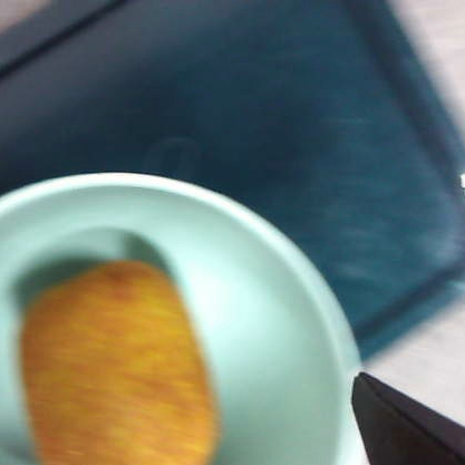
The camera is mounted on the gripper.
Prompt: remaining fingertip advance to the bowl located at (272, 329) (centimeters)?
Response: Around 4 cm

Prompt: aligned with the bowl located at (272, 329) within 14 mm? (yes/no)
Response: No

